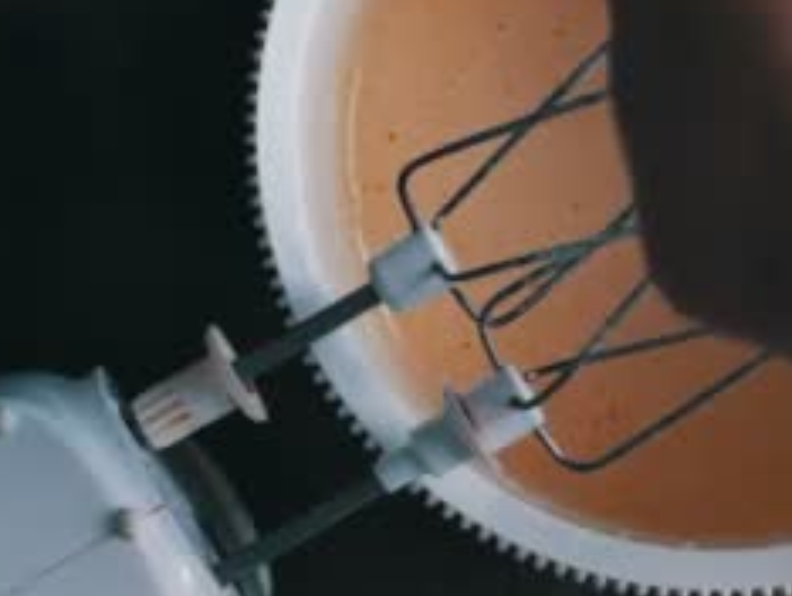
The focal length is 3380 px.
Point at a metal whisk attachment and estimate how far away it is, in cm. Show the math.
Location: (489, 316)
Edges: (150, 445), (638, 235)
Size in the image = √((638 − 150)² + (445 − 235)²) = 531 px
Physical size ≈ 13.9 cm
Depth = focal length × physical size / size in the image = 3380 × 13.9 / 531 = 88.5 cm
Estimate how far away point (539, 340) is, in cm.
92.4
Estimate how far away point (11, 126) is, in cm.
91.5
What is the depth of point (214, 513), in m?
0.90
